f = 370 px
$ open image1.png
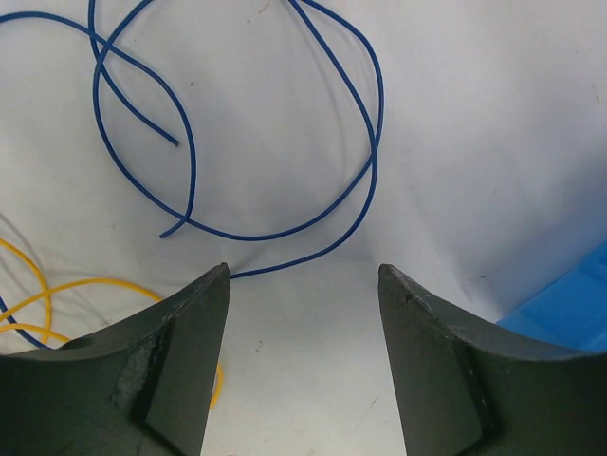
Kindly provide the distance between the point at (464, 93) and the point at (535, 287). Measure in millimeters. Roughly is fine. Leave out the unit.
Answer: 93
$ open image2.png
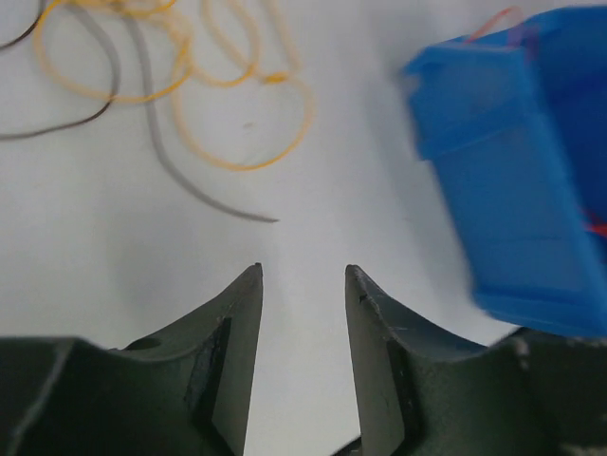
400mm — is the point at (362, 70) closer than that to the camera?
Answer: yes
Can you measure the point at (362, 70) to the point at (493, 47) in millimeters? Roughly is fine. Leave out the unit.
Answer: 107
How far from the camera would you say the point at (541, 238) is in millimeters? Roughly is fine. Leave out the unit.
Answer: 238
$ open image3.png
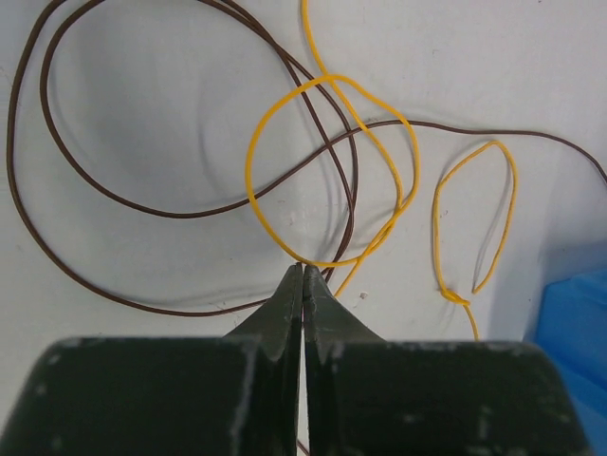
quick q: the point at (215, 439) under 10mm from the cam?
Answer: no
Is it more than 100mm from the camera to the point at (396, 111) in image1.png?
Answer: yes
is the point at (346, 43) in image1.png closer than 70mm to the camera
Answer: no
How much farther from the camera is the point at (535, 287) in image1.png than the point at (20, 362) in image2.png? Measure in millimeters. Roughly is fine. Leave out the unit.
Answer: 134
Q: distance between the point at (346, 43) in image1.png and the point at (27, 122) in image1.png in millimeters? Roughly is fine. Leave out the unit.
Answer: 123
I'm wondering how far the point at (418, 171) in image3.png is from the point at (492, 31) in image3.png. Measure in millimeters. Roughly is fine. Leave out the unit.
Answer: 74
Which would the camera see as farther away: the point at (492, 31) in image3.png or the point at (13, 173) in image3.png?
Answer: point at (492, 31) in image3.png
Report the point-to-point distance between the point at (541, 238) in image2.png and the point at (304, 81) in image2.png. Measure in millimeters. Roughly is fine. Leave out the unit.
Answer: 201
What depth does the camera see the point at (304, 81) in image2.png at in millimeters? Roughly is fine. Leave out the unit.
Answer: 286
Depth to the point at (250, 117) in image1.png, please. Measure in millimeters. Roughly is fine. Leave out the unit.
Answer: 143
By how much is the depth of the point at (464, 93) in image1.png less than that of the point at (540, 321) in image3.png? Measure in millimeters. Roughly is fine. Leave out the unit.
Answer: 100
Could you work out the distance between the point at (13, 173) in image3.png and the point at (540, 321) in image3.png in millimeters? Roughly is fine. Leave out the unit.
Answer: 295
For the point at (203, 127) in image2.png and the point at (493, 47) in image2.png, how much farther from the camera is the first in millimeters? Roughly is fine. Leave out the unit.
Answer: 38
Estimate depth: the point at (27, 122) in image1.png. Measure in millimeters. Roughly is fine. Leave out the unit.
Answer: 137
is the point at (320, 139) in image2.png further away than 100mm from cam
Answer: yes
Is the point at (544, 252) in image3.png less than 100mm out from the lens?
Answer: no
